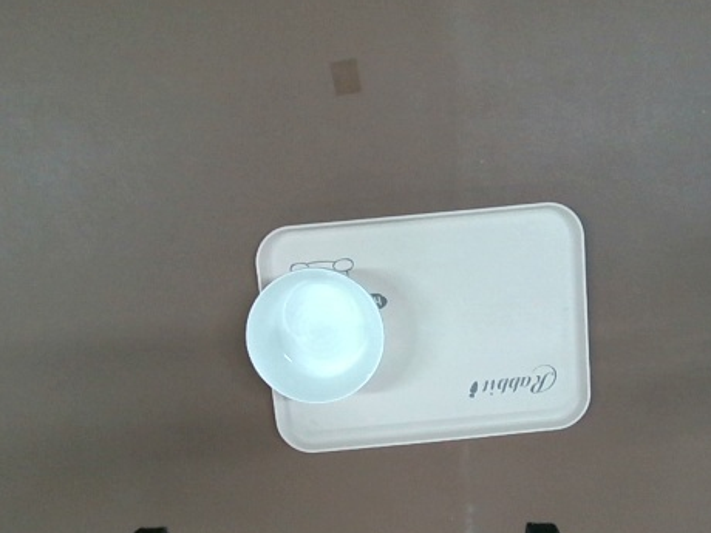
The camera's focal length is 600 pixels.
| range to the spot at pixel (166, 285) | 58 cm |
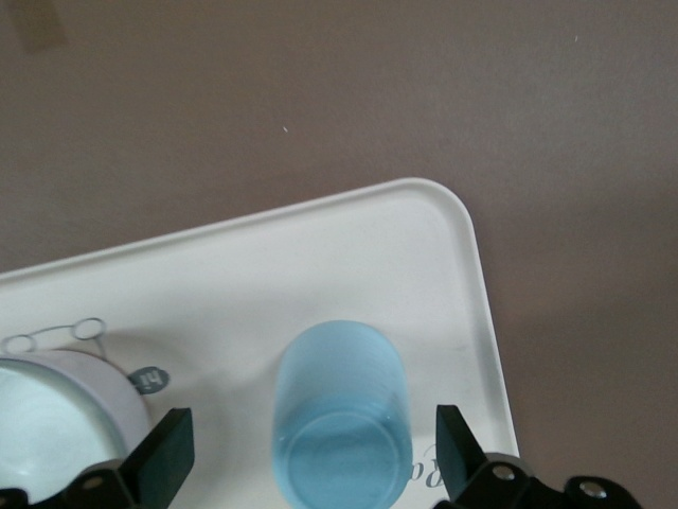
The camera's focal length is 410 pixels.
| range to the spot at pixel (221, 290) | 23 cm |
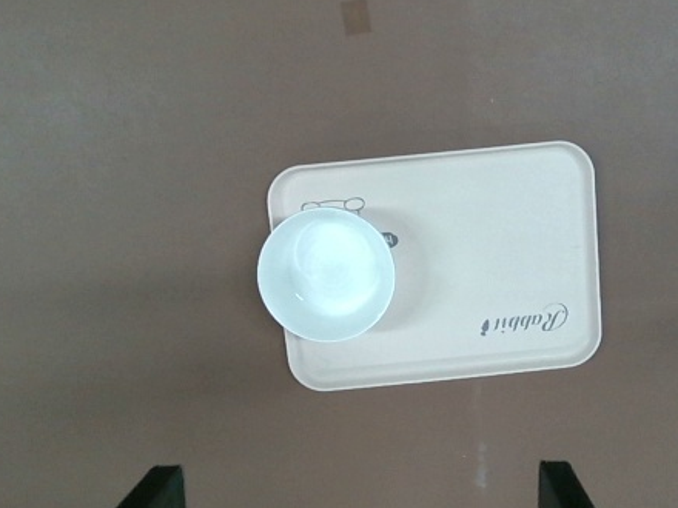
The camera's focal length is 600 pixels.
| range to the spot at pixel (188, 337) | 60 cm |
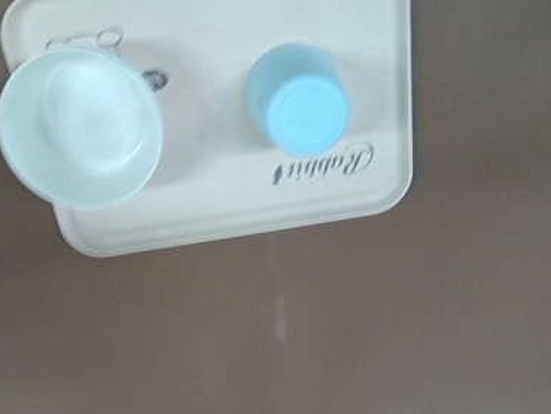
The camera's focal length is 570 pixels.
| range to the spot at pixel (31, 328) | 52 cm |
